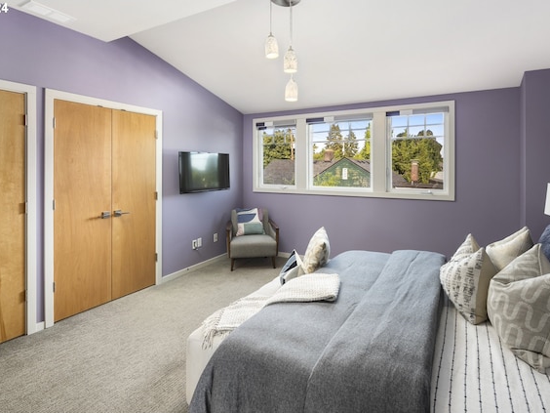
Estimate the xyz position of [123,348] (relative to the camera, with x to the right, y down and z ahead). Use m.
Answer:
(-1.19, 1.11, 2.72)

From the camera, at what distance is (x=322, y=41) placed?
138 inches

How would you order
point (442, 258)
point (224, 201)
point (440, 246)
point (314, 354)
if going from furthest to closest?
point (224, 201), point (440, 246), point (442, 258), point (314, 354)

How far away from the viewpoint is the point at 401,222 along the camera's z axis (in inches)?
180

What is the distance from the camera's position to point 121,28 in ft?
10.3

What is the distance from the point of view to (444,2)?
278 cm

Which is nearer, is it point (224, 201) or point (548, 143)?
point (548, 143)

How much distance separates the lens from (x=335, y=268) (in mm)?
2698

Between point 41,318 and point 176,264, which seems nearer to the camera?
point 41,318

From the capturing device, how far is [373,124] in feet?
15.4

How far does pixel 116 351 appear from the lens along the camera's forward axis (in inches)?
105

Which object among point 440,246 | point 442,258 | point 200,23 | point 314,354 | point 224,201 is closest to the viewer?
point 314,354

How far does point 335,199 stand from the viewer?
5.02 meters

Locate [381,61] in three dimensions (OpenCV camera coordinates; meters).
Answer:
(1.15, -1.57, 3.73)

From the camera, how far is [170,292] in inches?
157

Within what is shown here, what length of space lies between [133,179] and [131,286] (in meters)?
1.22

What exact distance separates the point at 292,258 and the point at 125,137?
2343 millimetres

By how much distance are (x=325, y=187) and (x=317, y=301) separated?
3392mm

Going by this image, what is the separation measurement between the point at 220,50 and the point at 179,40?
17.5 inches

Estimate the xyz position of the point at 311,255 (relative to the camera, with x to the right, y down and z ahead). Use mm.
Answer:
(289, 384, 2728)

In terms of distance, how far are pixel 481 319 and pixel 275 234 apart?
342 centimetres

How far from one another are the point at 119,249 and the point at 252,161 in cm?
263

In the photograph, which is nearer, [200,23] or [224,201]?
[200,23]
